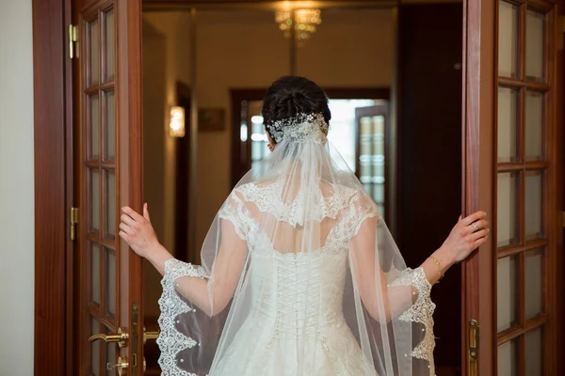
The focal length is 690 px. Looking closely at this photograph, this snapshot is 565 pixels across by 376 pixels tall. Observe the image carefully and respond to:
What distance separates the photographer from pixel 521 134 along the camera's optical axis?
2211mm

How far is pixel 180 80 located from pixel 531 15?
3867mm

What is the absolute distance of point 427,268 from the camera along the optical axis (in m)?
2.16

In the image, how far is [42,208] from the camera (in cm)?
263

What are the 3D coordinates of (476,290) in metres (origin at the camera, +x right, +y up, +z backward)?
(0.57, -0.30, -2.04)

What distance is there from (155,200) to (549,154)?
3865 mm

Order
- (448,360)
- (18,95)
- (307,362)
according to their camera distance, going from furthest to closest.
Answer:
1. (448,360)
2. (18,95)
3. (307,362)

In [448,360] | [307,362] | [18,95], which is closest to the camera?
[307,362]

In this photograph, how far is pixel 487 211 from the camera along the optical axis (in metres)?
2.04

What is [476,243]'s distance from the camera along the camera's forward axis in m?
2.03

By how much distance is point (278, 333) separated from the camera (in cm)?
211

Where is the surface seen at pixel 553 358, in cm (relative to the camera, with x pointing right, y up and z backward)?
(93, -59, -238)

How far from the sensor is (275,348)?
209 cm

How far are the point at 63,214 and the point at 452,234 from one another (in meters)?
1.44

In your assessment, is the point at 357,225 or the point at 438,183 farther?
the point at 438,183

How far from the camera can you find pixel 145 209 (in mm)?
2162

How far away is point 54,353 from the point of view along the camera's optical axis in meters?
2.63

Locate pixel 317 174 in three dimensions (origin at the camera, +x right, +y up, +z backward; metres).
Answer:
(0.11, 0.04, -2.11)

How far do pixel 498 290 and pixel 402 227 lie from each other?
3312 mm

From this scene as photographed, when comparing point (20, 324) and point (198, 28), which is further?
point (198, 28)

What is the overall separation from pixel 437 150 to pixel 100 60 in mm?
3544

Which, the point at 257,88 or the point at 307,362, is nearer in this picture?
the point at 307,362

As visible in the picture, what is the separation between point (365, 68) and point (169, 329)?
3.93m
